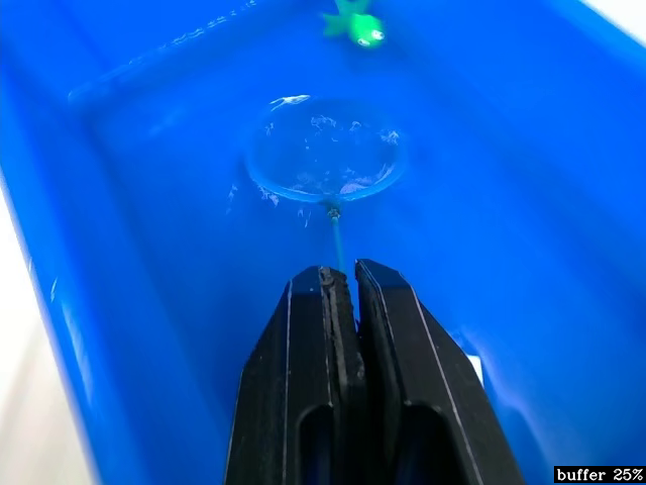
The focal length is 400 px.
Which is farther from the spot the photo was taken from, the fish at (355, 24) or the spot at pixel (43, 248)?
The fish at (355, 24)
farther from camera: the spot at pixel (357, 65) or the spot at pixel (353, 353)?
The spot at pixel (357, 65)
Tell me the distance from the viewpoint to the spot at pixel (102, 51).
0.183 m
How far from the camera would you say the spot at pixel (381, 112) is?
0.173 m
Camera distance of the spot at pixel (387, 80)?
0.187 m
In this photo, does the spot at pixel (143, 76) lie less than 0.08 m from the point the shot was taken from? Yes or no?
No
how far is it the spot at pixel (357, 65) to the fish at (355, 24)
0.020 m
